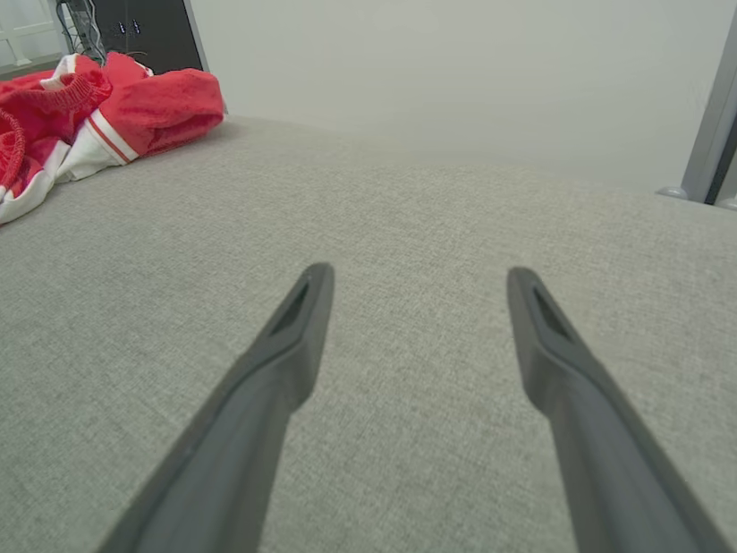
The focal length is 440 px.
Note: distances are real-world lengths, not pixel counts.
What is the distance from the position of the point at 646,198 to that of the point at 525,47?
0.348 meters

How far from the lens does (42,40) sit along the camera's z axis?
7.592 ft

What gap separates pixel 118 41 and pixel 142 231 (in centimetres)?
173.8

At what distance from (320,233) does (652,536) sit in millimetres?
239

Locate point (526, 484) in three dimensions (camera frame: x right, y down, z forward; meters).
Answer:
(0.051, 0.068, 0.139)

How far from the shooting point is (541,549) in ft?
0.410

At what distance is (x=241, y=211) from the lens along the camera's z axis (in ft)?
1.014

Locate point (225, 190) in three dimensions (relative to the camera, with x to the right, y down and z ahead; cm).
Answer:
(-10.5, -6.5, 34.0)

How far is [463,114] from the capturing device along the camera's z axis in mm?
657

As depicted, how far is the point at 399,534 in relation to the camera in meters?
0.136

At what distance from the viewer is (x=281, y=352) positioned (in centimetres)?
8.3

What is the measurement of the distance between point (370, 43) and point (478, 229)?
22.11 inches

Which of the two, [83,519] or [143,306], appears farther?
[143,306]

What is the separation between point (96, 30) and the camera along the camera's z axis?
1.603m

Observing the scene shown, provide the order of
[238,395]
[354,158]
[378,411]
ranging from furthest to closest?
[354,158] > [378,411] > [238,395]

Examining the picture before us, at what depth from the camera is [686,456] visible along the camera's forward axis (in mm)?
137

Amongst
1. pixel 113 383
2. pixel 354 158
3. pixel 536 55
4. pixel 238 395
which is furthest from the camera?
pixel 536 55

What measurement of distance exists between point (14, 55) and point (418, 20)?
2584 millimetres

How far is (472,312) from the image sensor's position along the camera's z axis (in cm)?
20.4

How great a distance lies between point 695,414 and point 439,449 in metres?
0.095

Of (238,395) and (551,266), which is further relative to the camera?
(551,266)

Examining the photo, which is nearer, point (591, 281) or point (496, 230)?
point (591, 281)

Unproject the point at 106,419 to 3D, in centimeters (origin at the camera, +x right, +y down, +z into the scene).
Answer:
(-10.3, 5.6, 18.9)
